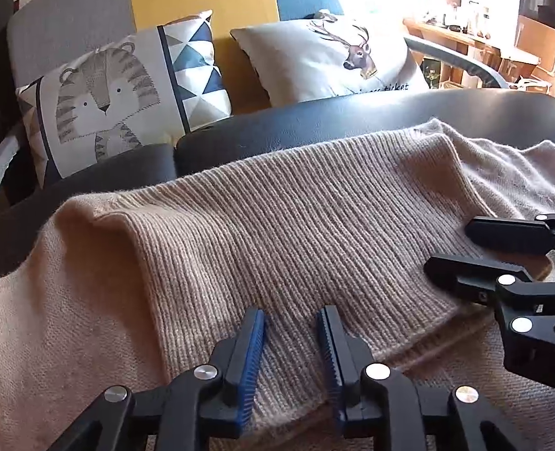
In three-dimensional space, how far apart are the spot at 87,154 and the spot at 231,75? Roughly is fine. Reply in plain English.
Measured point to point, the spot at 87,154 and the spot at 231,75 are 0.39 metres apart.
What's the camera-distance offset of the spot at 87,154 beyond the spot at 126,201? Roughly is fine. Reply in plain English.
Seen from the camera, the spot at 87,154 lies further off than the spot at 126,201 by about 0.38 metres.
depth from camera for the spot at 159,315
Roughly is fine. Reply in plain English.
In this image, the depth of the spot at 159,315 is roughly 0.11 metres.
Tell me how far into the scene the spot at 231,75 sits, measured from the camera. Roughly is fine. Reply in plain English.
The camera sees the spot at 231,75 at a depth of 0.67 metres.
1 metre: is the spot at 82,56 farther than that from the camera?
No.
Please tell me the depth of the spot at 164,42 as seen from the camera. Roughly is fine. Reply in plain English.
Measured from the camera, the spot at 164,42 is 0.53 metres away.
Estimate the distance from the camera to the spot at 100,316. Roughly is fine. Reply in plain English.
Relative to the camera, the spot at 100,316 sits at a depth of 0.13 metres.
From the spot at 126,201, how far is the spot at 164,42? Roughly is fine. Reply in plain English.
The distance separating the spot at 126,201 and the spot at 164,42 is roughly 0.56 metres.
